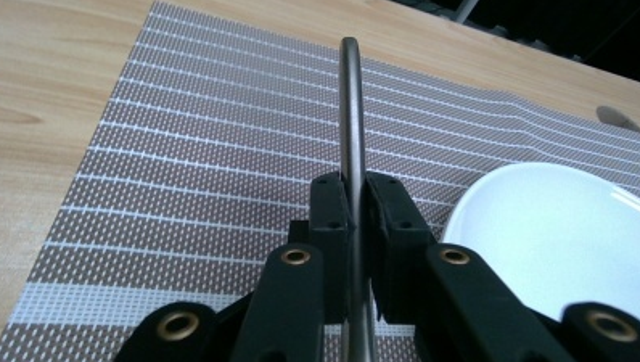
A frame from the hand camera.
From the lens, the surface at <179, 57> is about 7 in away.
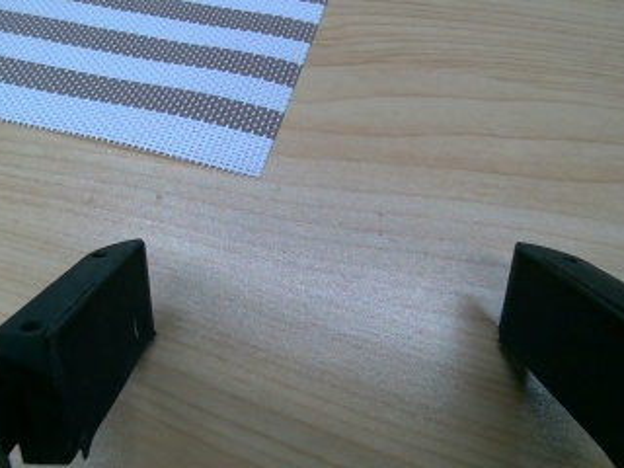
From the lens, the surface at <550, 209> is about 5 in away.
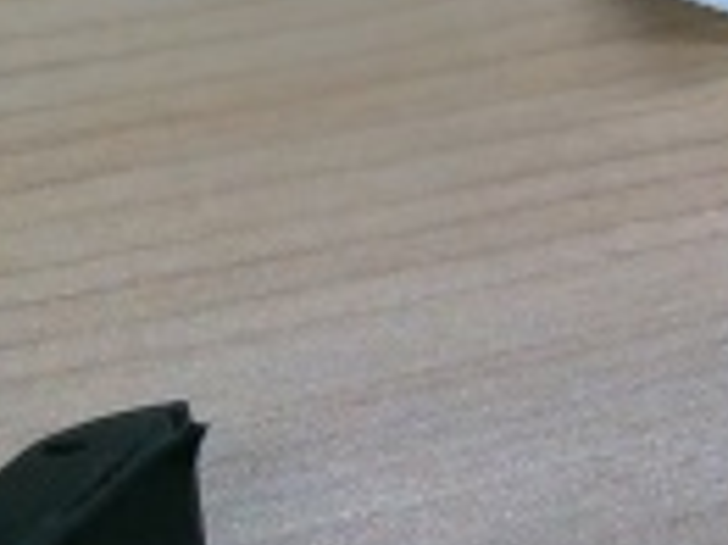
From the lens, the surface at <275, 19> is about 6 in away.
